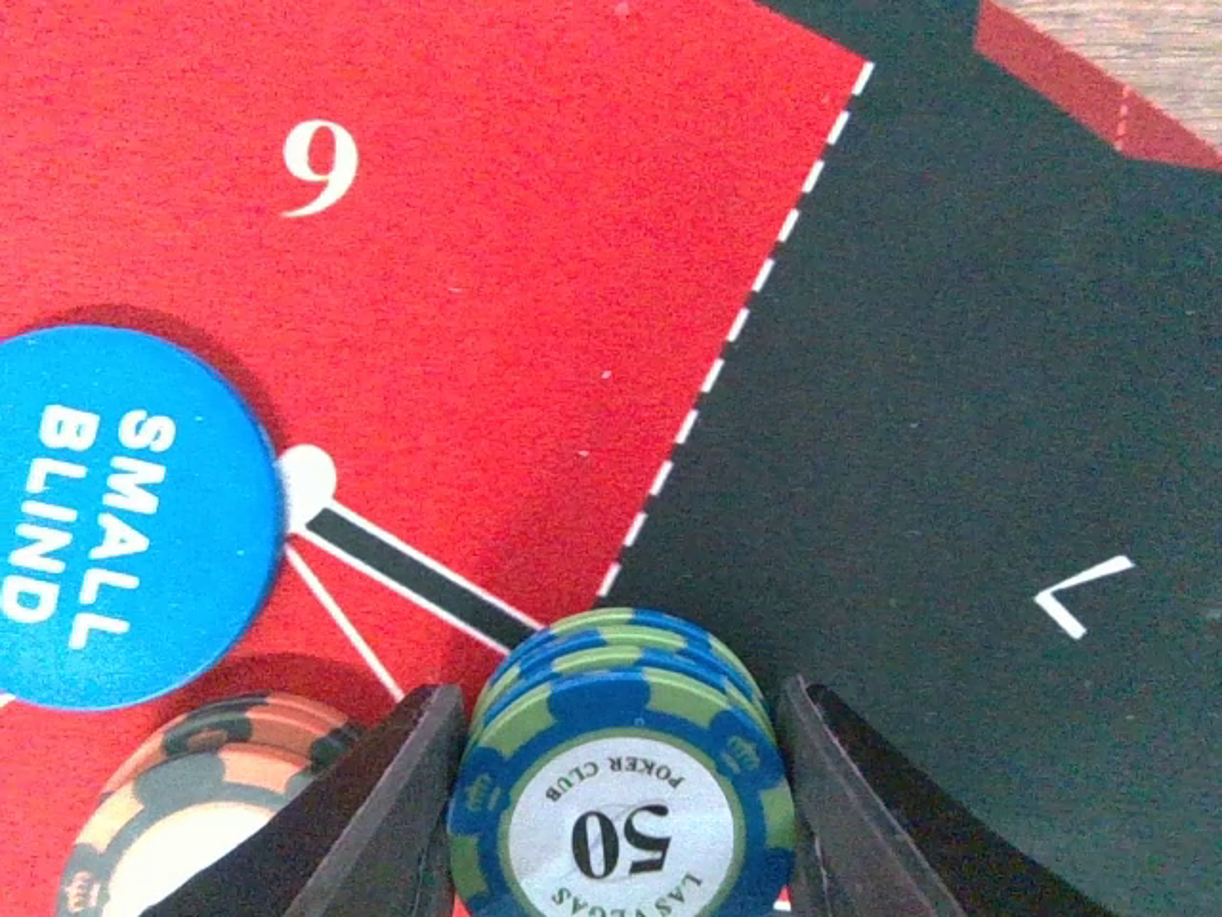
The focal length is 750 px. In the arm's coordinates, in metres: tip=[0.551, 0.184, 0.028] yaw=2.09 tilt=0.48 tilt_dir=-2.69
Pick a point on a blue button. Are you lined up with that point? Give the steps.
Blue button: at (142, 505)
Spot straight below the gripper: (619, 727)
Gap right in the image ≈ -0.060 m
Gap up in the image ≈ 0.028 m
Image right, in the arm's axes = (cos(yaw), sin(yaw)) = (cos(2.09), sin(2.09)) = (-0.496, 0.868)
Image up, in the arm's axes = (-sin(yaw), cos(yaw)) = (-0.868, -0.496)
Move = gap right * image right + gap up * image up = -0.060 * (-0.496, 0.868) + 0.028 * (-0.868, -0.496) = (0.005, -0.066) m
New position = tip + move = (0.551, 0.184) + (0.005, -0.066) = (0.556, 0.118) m
Distance to move = sqrt(0.005^2 + (-0.066)^2) = 0.066 m
Lined up (within 0.02 m)? 0.066 >= 0.02, so no
